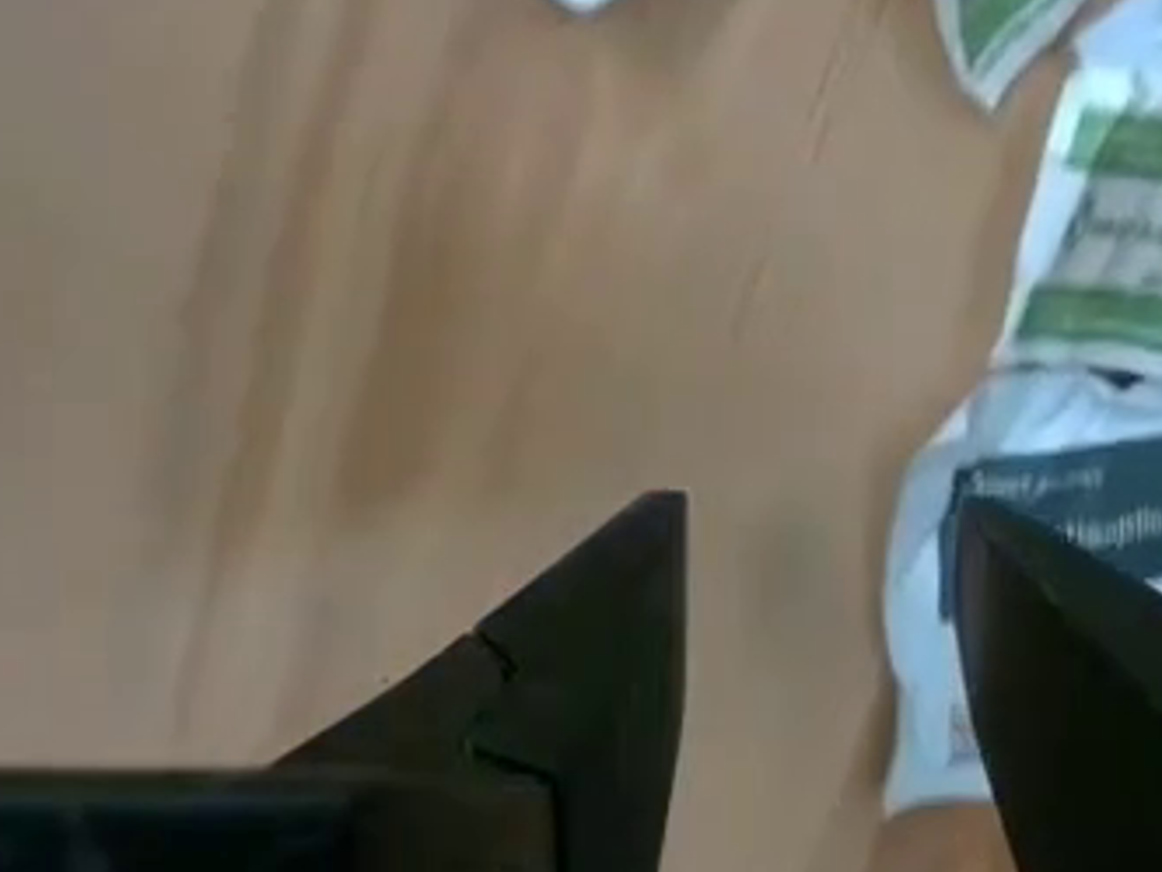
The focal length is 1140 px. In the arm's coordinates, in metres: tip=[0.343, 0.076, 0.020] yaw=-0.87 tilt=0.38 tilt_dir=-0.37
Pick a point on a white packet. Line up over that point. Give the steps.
White packet: pixel (1125, 495)
Where the gripper would land: (768, 515)
Error right in the image ≈ 0.049 m
Error up in the image ≈ -0.004 m
Image right, in the arm's axes = (cos(yaw), sin(yaw)) = (cos(-0.87), sin(-0.87)) = (0.645, -0.764)
Image up, in the arm's axes = (-sin(yaw), cos(yaw)) = (0.764, 0.645)
Move = error right × image right + error up × image up = 0.049 × (0.645, -0.764) + (-0.004) × (0.764, 0.645) = (0.029, -0.040) m
New position = tip + move = (0.343, 0.076) + (0.029, -0.040) = (0.372, 0.036) m
Distance to move = √(0.029² + (-0.040)²) = 0.049 m
Lined up to begin with (within 0.02 m)? 0.049 ≥ 0.02, so no
